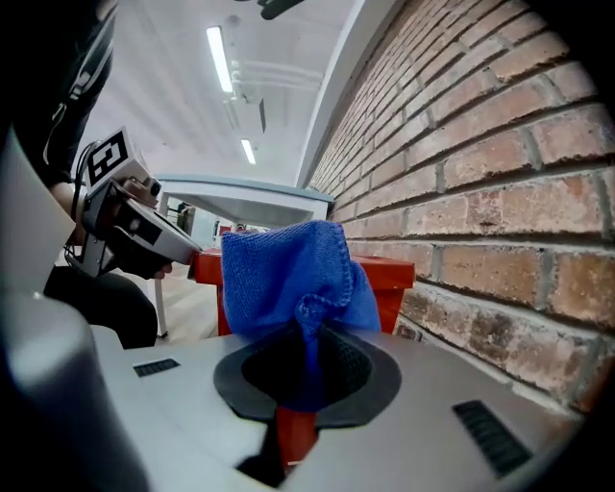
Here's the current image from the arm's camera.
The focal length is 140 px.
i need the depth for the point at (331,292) 0.094 metres.
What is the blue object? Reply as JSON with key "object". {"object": "cloth"}
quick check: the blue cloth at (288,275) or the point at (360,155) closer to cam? The blue cloth at (288,275).
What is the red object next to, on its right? The red object is next to a brick wall.
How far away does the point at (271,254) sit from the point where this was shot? 0.090 metres.
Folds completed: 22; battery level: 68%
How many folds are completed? 22 folds are completed.
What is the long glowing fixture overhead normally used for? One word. Lighting
